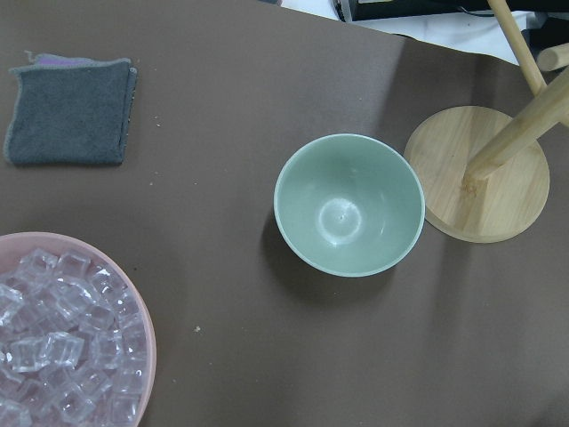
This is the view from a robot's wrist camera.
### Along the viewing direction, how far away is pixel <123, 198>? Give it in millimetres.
426

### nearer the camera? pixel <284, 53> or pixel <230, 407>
pixel <230, 407>

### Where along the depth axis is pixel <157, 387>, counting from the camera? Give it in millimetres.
375

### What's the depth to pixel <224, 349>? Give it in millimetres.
383

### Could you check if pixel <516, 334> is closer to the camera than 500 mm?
Yes.

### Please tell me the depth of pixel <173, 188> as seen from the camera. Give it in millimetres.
429

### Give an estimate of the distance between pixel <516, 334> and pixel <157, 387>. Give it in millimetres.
338

